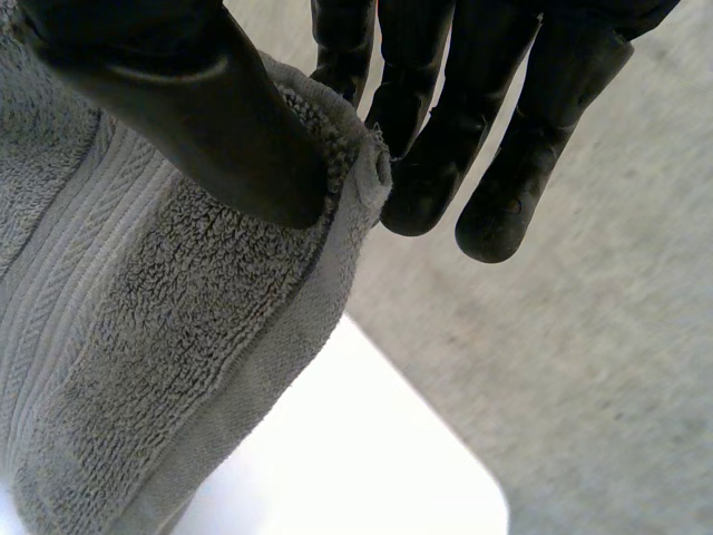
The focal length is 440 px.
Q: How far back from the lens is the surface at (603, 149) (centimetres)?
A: 58.3cm
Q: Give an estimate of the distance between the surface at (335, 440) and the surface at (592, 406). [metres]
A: 0.385m
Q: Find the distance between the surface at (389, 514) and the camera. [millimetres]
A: 487mm
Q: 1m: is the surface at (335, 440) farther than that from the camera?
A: No
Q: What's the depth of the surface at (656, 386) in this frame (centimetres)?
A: 59.7cm
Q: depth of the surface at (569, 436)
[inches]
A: 25.5in
